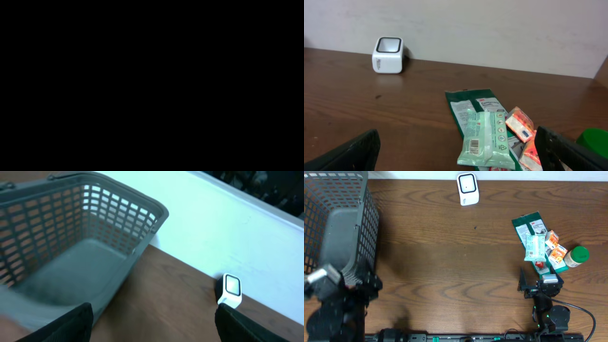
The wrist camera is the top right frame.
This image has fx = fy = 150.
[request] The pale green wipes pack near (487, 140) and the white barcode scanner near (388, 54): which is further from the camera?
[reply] the white barcode scanner
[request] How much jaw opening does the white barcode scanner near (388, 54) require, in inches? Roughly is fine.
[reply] roughly 4 in
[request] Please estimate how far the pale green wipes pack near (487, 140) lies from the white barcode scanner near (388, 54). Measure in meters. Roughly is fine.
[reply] roughly 0.38 m
